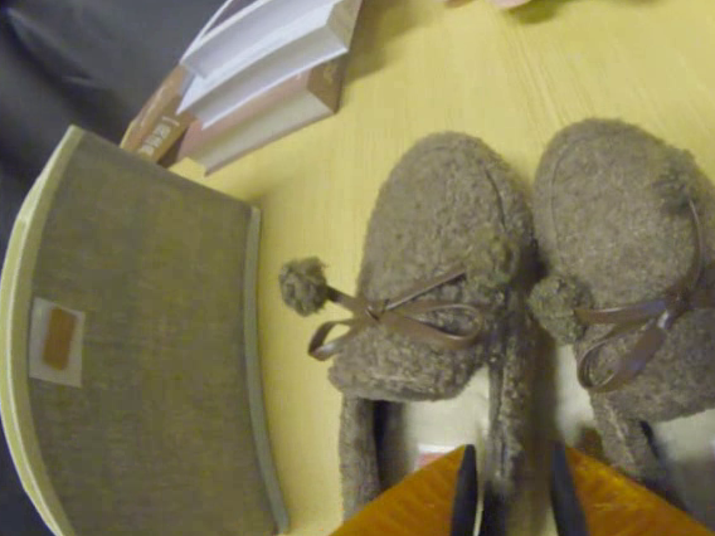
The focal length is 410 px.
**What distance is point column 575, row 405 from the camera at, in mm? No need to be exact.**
152 mm.

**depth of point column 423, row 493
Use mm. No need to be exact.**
105 mm.

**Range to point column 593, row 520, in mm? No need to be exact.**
72 mm.

